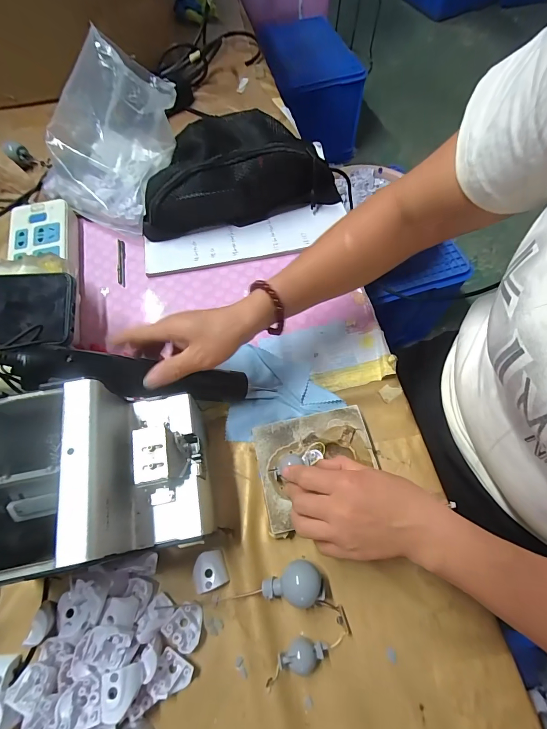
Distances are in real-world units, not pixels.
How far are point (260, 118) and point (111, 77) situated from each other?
0.701 feet

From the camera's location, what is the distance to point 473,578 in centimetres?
24.8

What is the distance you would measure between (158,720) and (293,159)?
0.611m

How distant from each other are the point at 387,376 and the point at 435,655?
26.2 centimetres

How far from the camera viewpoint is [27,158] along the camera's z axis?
1.999 feet

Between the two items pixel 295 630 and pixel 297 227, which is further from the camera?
pixel 297 227

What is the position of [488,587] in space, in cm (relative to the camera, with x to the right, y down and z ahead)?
(15.3, 15.8, 24.5)

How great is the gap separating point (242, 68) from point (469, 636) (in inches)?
38.93

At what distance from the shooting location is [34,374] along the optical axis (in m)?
0.290

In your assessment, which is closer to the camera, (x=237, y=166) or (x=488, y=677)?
(x=488, y=677)

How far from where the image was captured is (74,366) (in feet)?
0.994

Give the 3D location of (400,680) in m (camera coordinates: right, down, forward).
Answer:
(0.110, 0.272, 0.298)

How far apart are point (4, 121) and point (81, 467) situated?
0.898 m

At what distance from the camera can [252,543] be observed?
0.338 m

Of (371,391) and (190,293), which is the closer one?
(371,391)

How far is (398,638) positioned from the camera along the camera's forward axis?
0.308 meters

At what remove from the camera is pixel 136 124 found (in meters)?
0.478

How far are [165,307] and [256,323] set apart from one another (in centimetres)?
20.2

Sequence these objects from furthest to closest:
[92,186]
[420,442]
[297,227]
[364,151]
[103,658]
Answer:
[364,151] → [92,186] → [297,227] → [420,442] → [103,658]

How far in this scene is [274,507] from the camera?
33.2 centimetres

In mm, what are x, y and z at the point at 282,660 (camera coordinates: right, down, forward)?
(7, 255, 298)

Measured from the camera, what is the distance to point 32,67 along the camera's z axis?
653mm

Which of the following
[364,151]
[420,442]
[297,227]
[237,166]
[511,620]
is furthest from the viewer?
[364,151]
